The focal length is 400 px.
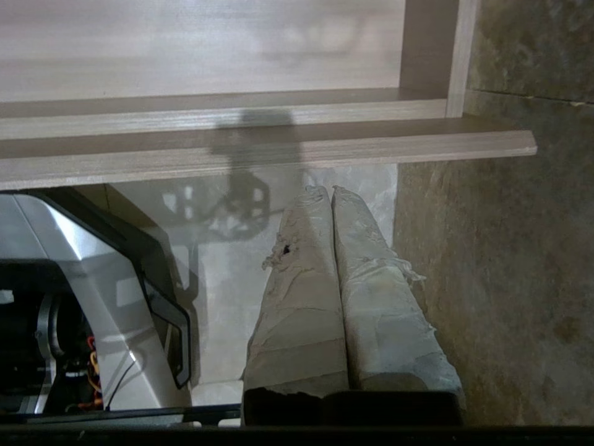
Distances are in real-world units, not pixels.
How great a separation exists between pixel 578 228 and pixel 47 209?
605mm

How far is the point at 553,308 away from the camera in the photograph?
444mm

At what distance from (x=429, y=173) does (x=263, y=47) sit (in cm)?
38.3

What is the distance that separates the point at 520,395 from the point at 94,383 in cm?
63.9

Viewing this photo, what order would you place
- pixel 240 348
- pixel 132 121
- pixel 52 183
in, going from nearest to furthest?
pixel 52 183
pixel 132 121
pixel 240 348

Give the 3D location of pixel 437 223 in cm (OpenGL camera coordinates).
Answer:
(24.4, -0.2, -69.7)

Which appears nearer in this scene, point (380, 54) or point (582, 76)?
point (582, 76)

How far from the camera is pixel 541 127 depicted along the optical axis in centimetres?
44.0

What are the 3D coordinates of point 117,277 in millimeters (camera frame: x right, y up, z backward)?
(-252, -77, -561)

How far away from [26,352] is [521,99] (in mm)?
781

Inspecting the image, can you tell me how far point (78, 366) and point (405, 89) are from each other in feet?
2.215

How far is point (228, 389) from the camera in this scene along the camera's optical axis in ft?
3.206

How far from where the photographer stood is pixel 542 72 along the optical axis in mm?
431

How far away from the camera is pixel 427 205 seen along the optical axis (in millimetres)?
728

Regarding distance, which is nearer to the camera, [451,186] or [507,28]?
[507,28]

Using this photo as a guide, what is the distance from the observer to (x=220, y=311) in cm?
88.4

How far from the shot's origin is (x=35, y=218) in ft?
1.637

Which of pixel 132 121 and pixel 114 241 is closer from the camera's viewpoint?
pixel 132 121

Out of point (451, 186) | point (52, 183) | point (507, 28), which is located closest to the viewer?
point (52, 183)

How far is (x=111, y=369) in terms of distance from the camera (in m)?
0.601

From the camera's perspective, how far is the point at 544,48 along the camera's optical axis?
0.426m

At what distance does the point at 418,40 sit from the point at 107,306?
530mm

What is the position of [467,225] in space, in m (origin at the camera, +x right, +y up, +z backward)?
(0.258, -0.004, -0.605)
